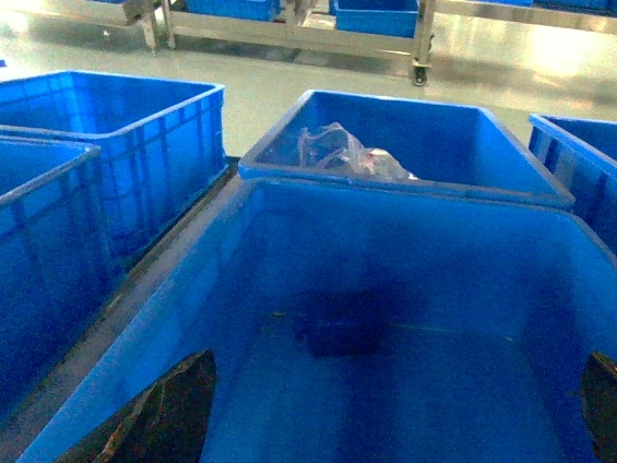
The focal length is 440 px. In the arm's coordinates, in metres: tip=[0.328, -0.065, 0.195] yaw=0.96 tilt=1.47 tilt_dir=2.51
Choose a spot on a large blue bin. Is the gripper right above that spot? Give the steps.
Large blue bin: at (59, 275)
Going straight down, the gripper lands: below the image
Offset right in the image ≈ -0.271 m
Offset up in the image ≈ 0.267 m
Image right, in the arm's axes = (cos(yaw), sin(yaw)) = (cos(0.96), sin(0.96)) = (0.574, 0.819)
Image up, in the arm's axes = (-sin(yaw), cos(yaw)) = (-0.819, 0.574)
Move = offset right × image right + offset up × image up = -0.271 × (0.574, 0.819) + 0.267 × (-0.819, 0.574) = (-0.374, -0.069) m
Goal = tip + move = (0.328, -0.065) + (-0.374, -0.069) = (-0.046, -0.134) m
Length of the move = √((-0.374)² + (-0.069)²) = 0.380 m
Lined up (within 0.02 m)? 0.380 ≥ 0.02, so no
